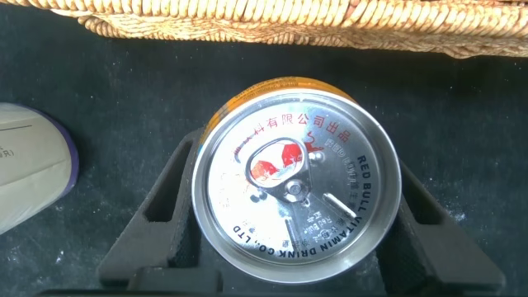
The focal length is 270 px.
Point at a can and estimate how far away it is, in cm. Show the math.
Location: (298, 177)
Opposite edges: (225, 257), (361, 108)
Span in pixels = √((361 − 225)² + (257 − 108)²) = 202 px
Real span ≈ 6.3 cm
Depth = focal length × real span / span in pixels = 270 × 6.3 / 202 = 8.4 cm
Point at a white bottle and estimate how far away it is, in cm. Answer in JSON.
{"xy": [39, 157], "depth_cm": 13.0}
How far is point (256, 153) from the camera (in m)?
0.08
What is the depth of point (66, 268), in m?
0.18
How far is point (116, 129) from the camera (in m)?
0.15
